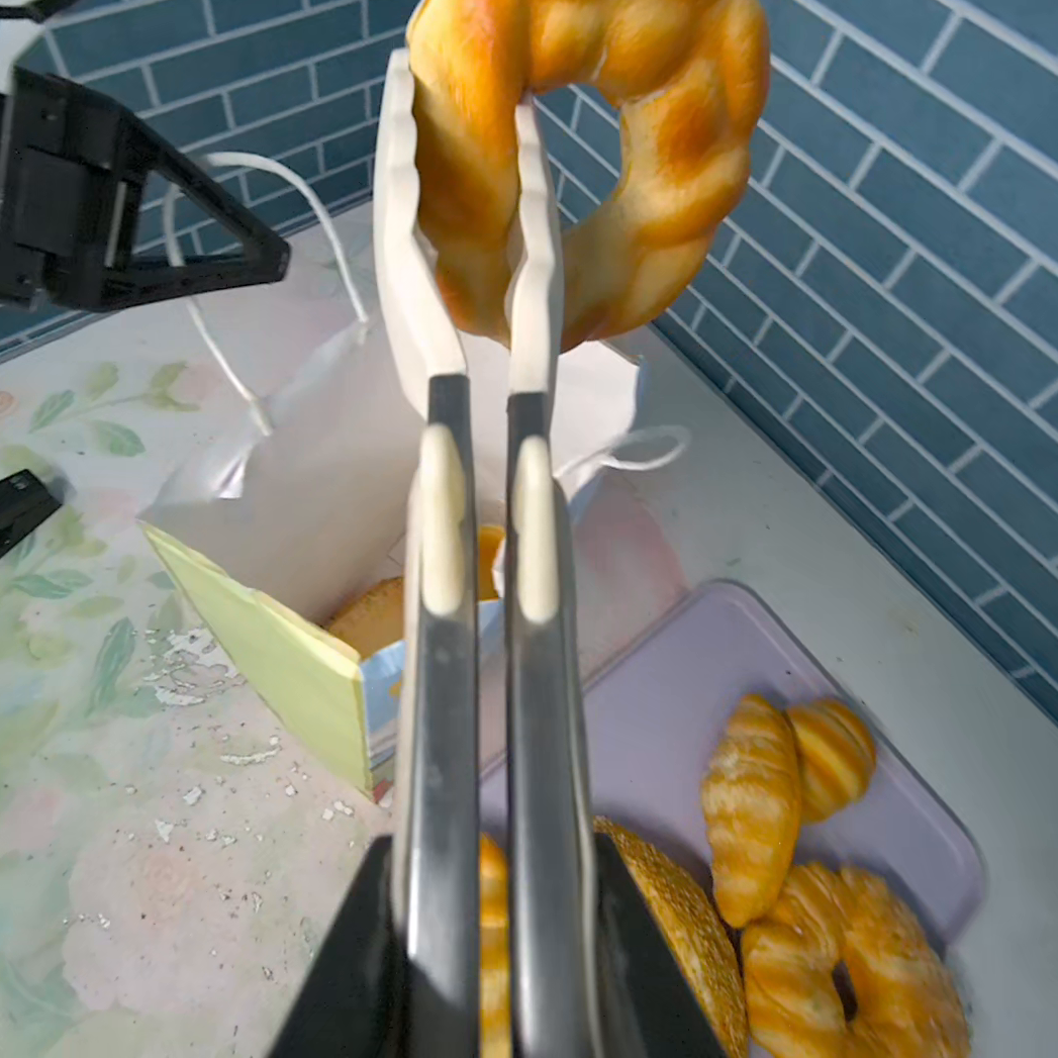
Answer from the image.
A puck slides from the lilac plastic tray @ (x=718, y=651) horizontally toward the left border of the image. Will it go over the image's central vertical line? yes
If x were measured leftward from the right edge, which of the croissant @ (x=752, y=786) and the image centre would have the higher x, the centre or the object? the centre
